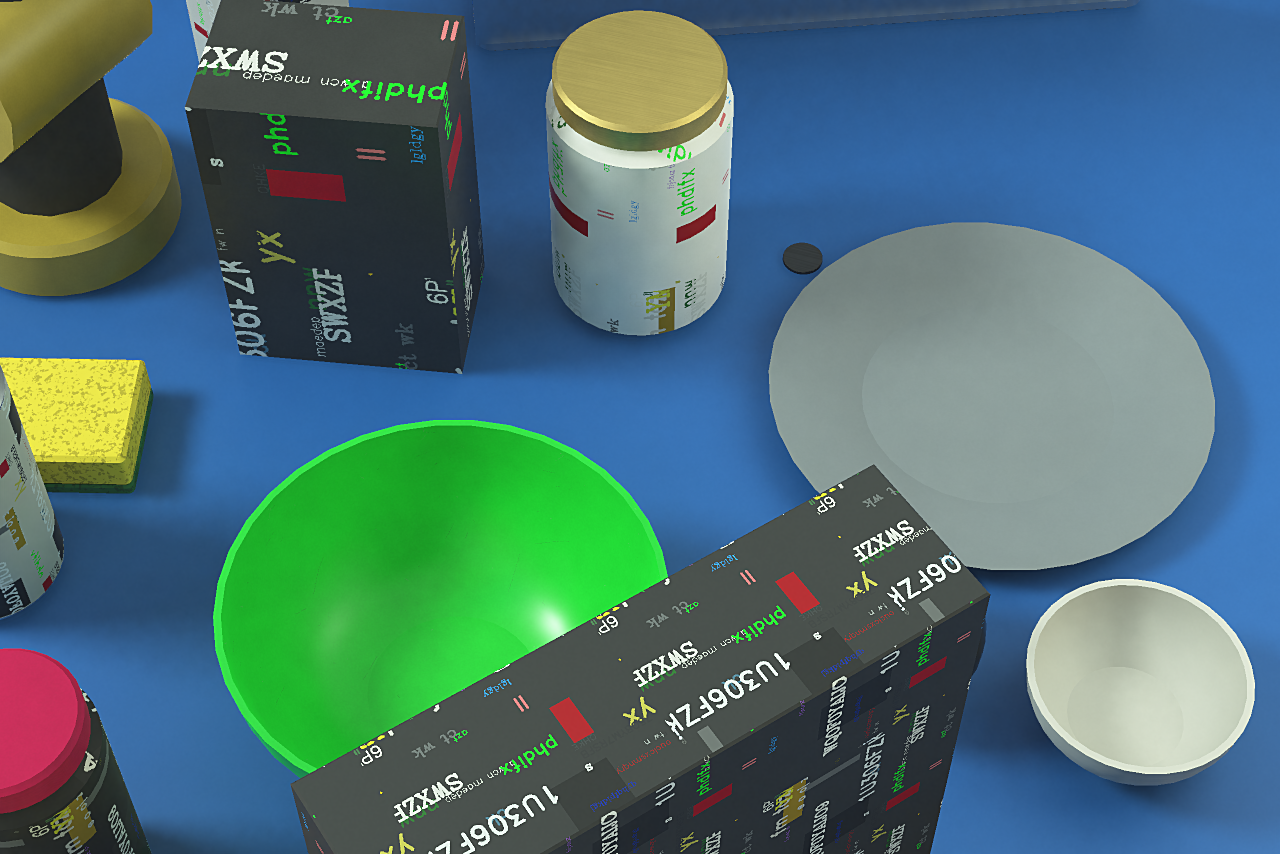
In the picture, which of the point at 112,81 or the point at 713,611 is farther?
the point at 112,81

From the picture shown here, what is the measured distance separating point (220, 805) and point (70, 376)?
220 mm

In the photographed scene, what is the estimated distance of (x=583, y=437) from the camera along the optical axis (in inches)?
39.46

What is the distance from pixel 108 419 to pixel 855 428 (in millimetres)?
333

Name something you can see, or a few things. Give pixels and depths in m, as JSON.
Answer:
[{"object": "plate", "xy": [996, 390], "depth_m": 1.014}, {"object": "box", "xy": [341, 181], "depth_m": 0.929}]

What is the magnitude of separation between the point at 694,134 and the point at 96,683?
1.124 feet

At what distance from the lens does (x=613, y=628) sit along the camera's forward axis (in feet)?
2.018

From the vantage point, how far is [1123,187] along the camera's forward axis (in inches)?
43.23

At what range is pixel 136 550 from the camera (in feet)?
3.163

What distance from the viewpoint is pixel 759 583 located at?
0.624 metres

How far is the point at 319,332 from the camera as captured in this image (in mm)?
1011

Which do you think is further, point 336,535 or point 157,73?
point 157,73

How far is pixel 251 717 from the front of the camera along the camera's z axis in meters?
0.831

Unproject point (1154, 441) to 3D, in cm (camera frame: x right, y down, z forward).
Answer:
(23.1, 0.7, 98.8)

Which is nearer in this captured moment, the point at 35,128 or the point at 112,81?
the point at 35,128

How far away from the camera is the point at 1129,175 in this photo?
1.103m

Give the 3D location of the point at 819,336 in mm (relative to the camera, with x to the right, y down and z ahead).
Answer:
(83, -42, 1023)

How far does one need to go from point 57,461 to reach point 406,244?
0.591 feet
